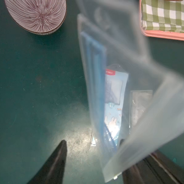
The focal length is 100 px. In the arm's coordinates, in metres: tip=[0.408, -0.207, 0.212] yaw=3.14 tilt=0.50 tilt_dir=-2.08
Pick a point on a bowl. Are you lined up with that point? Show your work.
Bowl: at (35, 14)
Spot straight below the gripper: (74, 105)
Error right in the image ~ -0.083 m
Error up in the image ~ 0.199 m
Image right, in the arm's axes = (cos(yaw), sin(yaw)) = (cos(3.14), sin(3.14)) = (-1.000, 0.002)
Image up, in the arm's axes = (-sin(yaw), cos(yaw)) = (-0.002, -1.000)
Move = error right * image right + error up * image up = -0.083 * (-1.000, 0.002) + 0.199 * (-0.002, -1.000) = (0.083, -0.199) m
Target = tip + move = (0.408, -0.207) + (0.083, -0.199) = (0.491, -0.406) m
Distance to move = sqrt(0.083**2 + (-0.199)**2) = 0.216 m
Lined up (within 0.02 m)? 0.216 >= 0.02, so no
